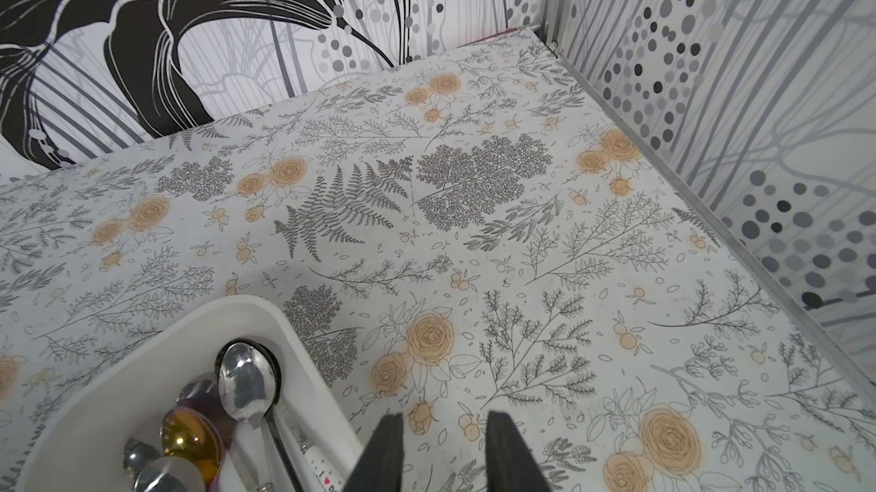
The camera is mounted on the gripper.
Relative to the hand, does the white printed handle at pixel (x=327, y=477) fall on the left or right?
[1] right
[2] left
2
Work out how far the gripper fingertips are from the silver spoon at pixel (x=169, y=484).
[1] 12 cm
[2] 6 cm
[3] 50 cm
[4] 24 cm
4
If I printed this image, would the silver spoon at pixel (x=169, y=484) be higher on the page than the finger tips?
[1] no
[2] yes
1
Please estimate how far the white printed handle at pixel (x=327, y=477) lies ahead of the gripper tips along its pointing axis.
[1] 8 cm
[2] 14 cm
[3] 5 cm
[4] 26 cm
1
